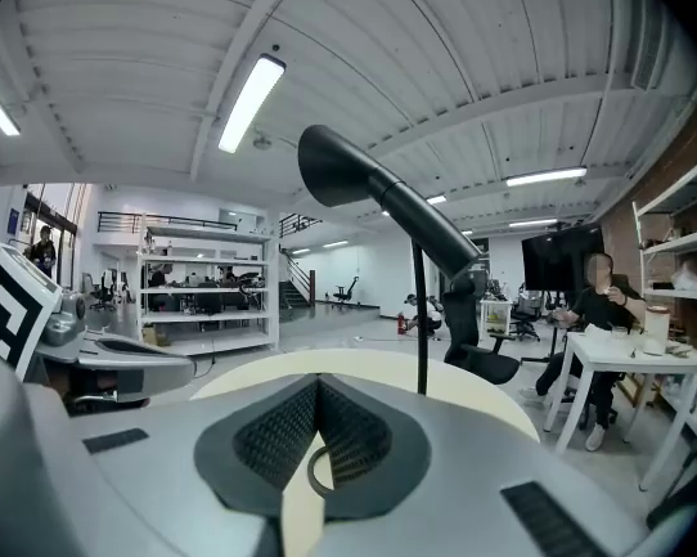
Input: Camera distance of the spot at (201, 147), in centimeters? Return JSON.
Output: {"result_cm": 171.3}
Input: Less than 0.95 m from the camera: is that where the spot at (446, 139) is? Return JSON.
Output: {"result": false}
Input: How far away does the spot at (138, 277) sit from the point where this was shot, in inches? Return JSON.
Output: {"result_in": 64.4}
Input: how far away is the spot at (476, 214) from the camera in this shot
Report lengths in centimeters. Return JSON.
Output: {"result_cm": 483.1}
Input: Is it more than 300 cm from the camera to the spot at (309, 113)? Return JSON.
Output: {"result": false}
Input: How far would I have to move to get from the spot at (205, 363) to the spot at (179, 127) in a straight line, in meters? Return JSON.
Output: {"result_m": 3.189}
